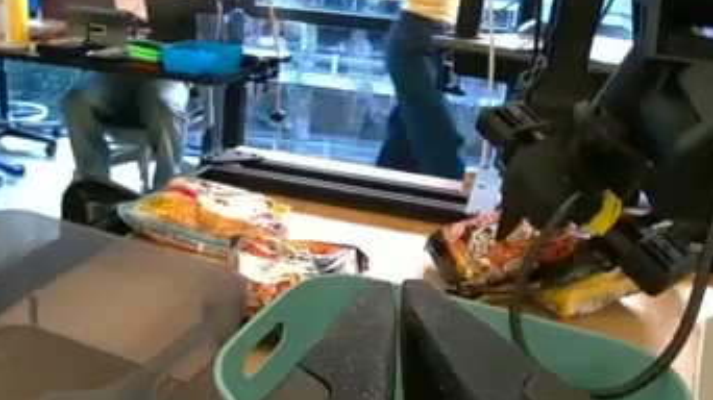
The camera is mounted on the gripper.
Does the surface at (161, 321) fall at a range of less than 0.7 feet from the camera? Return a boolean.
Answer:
False
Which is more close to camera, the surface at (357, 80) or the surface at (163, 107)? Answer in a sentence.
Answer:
It's the surface at (163, 107).
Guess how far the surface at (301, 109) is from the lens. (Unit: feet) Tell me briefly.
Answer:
11.6 feet, roughly.
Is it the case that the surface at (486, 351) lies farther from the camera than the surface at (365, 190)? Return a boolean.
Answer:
False
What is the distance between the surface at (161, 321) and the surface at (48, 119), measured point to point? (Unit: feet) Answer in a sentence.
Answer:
It comes to 12.4 feet.
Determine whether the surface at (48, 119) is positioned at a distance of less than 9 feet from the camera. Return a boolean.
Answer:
False
